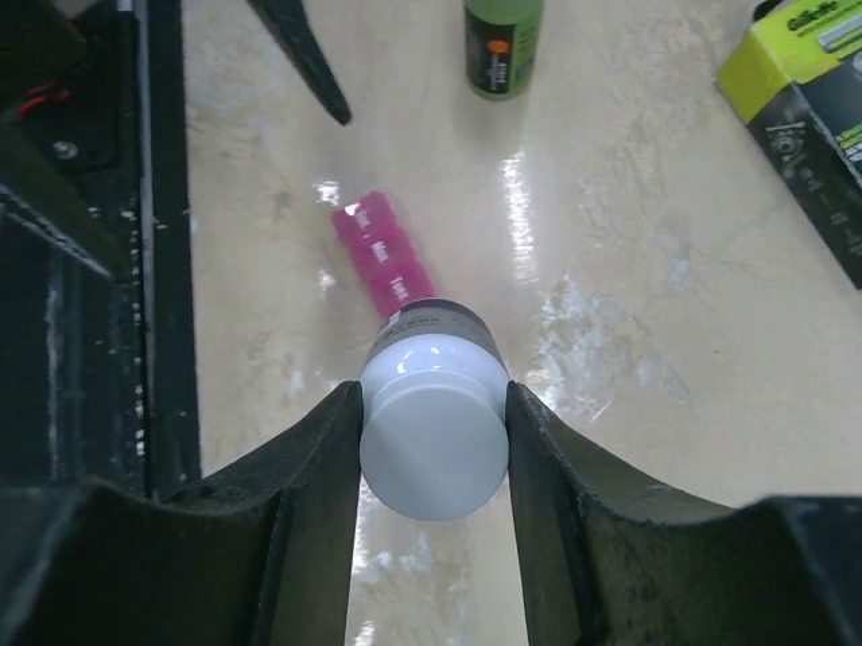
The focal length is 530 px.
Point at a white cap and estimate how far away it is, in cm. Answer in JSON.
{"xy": [435, 440], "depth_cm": 13.3}
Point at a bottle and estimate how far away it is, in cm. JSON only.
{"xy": [501, 27], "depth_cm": 30.8}
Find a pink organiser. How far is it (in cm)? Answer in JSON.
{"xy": [396, 281], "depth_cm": 35.1}
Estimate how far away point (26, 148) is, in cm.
17.8
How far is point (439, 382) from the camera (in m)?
0.13
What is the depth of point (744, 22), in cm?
38.1
